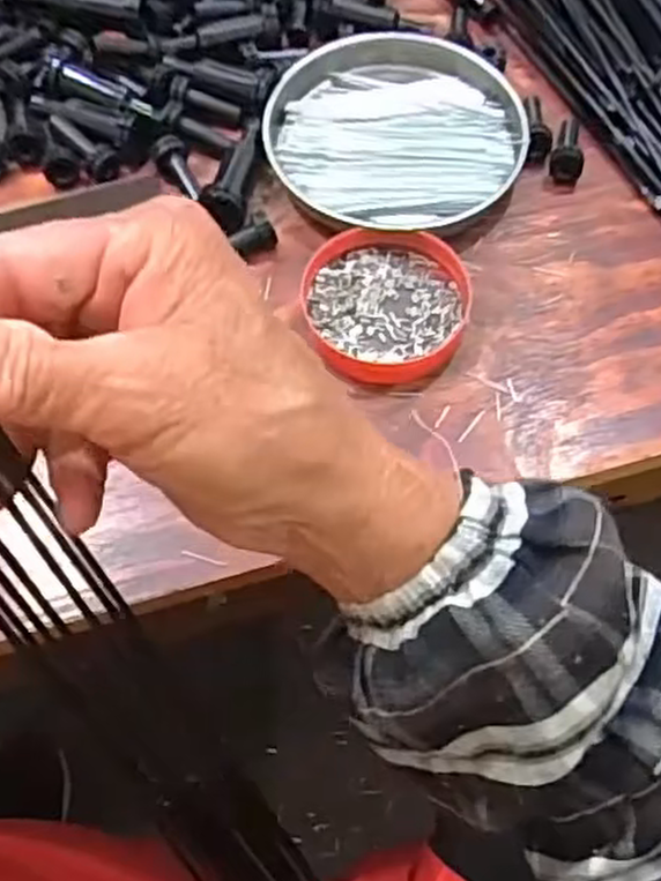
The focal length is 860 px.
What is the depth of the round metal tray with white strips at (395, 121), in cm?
45.2
